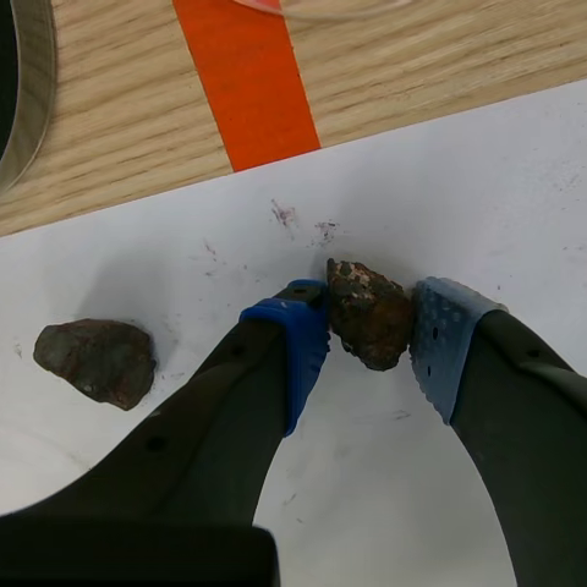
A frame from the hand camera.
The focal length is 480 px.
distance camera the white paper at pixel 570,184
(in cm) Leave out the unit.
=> 10.3
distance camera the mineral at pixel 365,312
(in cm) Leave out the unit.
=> 10.7
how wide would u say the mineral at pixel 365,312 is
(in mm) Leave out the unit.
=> 20
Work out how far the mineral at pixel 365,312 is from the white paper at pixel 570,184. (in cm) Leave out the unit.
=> 5.2
